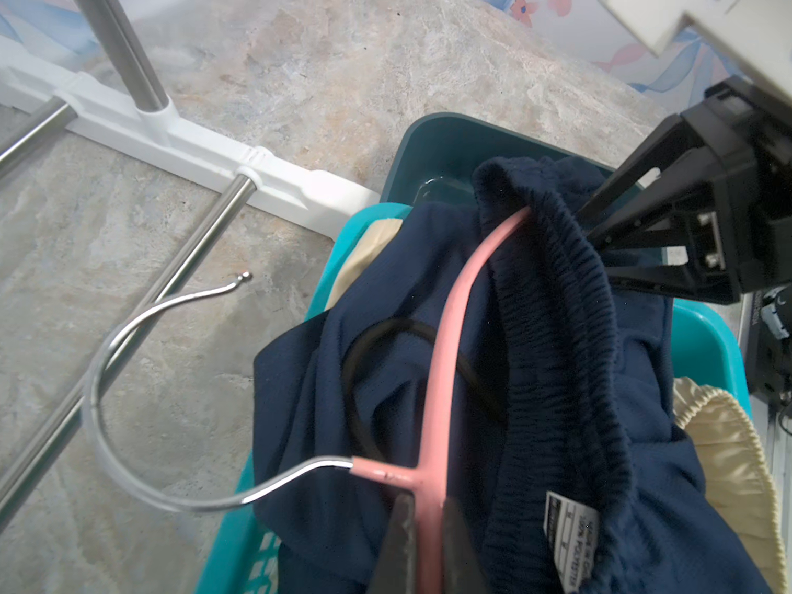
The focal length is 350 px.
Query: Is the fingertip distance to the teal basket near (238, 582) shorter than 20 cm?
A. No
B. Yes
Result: B.
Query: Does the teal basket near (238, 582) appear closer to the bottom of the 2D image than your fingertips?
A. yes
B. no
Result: A.
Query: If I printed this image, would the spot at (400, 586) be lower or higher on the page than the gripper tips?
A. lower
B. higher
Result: A.
